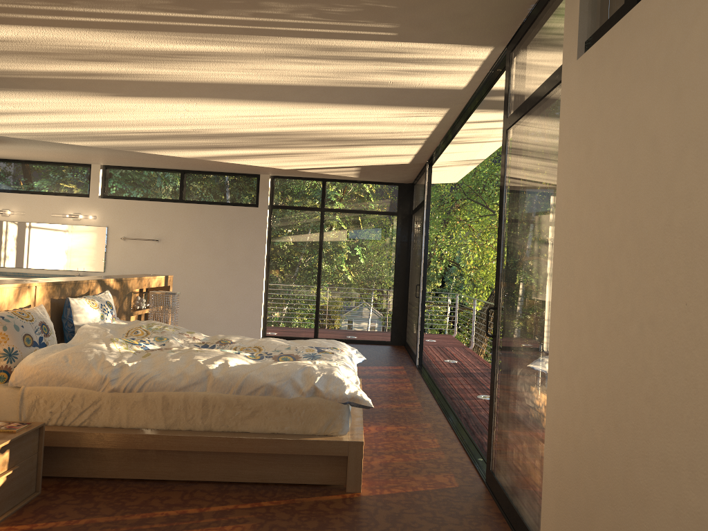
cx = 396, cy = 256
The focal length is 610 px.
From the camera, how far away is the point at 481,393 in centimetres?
598

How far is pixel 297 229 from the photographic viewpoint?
9268 millimetres

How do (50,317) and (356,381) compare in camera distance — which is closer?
(356,381)

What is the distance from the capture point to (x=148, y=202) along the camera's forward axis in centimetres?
903

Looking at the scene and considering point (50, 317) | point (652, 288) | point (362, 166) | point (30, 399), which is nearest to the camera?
point (652, 288)

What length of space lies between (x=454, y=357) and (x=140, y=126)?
17.4 ft

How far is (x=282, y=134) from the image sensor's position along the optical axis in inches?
202

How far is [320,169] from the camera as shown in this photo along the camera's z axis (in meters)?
7.19

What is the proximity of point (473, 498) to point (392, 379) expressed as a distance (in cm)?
332

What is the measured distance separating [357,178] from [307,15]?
5561 mm

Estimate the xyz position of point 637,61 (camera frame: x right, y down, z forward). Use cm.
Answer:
(68, -55, 172)

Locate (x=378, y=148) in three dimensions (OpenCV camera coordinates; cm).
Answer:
(-18, -110, 621)

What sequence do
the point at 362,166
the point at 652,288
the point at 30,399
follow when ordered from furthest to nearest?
the point at 362,166 > the point at 30,399 > the point at 652,288

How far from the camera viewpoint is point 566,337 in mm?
2178

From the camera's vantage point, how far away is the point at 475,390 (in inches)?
239

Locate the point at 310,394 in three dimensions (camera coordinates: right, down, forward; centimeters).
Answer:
(-47, 75, 331)

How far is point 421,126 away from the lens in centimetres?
540

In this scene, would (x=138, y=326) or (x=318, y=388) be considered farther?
(x=138, y=326)

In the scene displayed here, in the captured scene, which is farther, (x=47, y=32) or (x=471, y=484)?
(x=471, y=484)

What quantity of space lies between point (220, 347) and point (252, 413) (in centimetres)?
106

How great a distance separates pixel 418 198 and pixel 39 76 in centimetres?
557

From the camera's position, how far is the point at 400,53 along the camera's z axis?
3.41m

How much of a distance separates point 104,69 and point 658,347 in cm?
299
